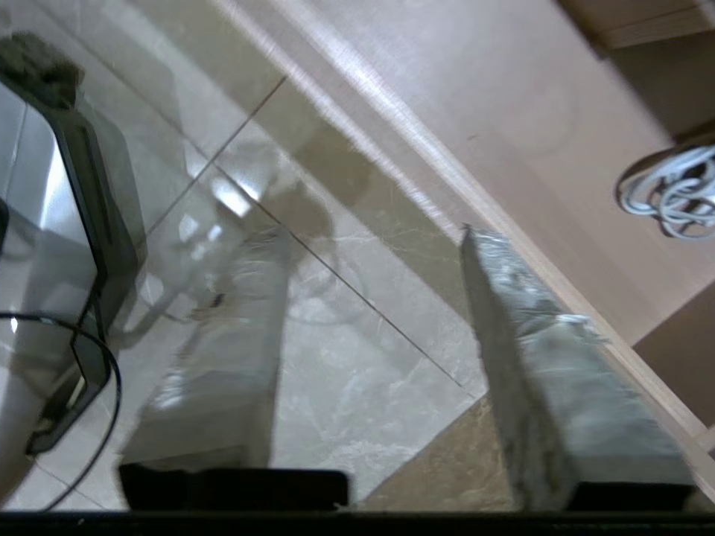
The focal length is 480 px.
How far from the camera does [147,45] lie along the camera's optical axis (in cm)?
59.2

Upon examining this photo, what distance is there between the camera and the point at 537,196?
1.424 feet

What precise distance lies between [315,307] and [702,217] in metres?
0.465

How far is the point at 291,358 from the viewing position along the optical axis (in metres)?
0.725

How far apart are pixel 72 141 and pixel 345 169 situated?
0.334 meters

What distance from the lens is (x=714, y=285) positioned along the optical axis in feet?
1.547

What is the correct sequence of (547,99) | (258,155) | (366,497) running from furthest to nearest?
1. (366,497)
2. (258,155)
3. (547,99)

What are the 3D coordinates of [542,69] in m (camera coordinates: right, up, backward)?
(0.152, 0.163, -0.402)

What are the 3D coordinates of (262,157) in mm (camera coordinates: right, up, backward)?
(-126, 147, -641)

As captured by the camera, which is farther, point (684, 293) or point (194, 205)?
point (194, 205)

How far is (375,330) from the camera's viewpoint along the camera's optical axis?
0.718 metres

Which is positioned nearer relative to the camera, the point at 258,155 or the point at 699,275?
the point at 699,275

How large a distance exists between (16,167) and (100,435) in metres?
0.487

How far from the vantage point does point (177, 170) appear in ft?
2.092

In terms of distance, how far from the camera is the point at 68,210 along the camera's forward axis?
0.426 meters

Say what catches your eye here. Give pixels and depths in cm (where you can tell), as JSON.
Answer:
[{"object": "cord", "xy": [700, 186]}, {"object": "drawer floor", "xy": [514, 111], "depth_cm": 41.0}]

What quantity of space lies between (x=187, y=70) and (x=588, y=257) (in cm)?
51.6

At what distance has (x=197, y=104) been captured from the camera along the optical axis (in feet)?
2.024
